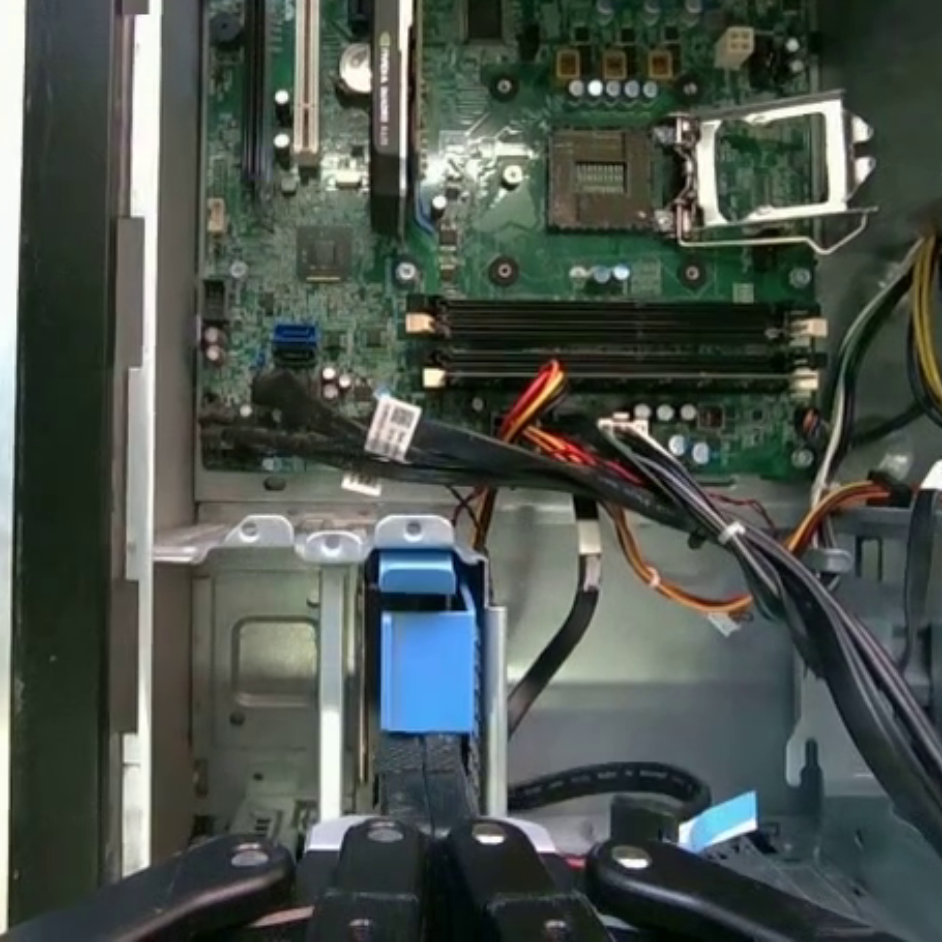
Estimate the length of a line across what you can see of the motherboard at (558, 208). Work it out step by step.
Actual span ≈ 22.2 cm
Edges: (203, 200), (781, 213)
Span in the image = √((781 − 203)² + (213 − 200)²) = 578 px
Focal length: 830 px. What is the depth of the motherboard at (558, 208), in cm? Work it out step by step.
Distance from the camera = focal length × actual span ÷ span in the image = 830 × 22.2 ÷ 578 = 31.9 cm
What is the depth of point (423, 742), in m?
0.172
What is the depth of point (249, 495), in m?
0.331
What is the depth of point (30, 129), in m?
0.167
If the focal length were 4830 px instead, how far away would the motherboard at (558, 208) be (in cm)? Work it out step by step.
Distance from the camera = focal length × actual span ÷ span in the image = 4830 × 22.2 ÷ 578 = 185.5 cm
